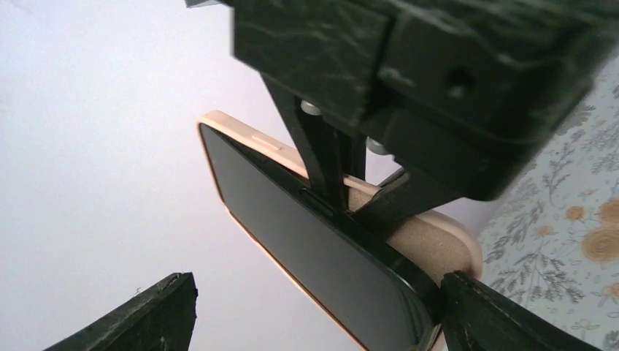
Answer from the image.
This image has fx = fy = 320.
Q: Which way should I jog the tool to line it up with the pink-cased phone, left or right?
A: Right.
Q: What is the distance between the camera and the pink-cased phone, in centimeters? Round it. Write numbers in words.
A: Ten centimetres.
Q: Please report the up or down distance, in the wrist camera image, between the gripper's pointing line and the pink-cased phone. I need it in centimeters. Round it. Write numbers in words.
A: Up: one centimetre.
